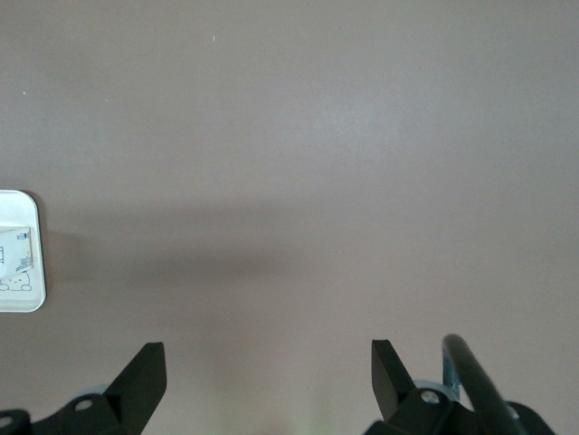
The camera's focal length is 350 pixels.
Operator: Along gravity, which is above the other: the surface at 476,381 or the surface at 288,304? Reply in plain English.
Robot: It's the surface at 476,381.
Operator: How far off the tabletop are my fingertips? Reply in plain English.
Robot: The tips are 444 mm up.
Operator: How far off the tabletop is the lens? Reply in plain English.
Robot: The camera is at 594 mm.
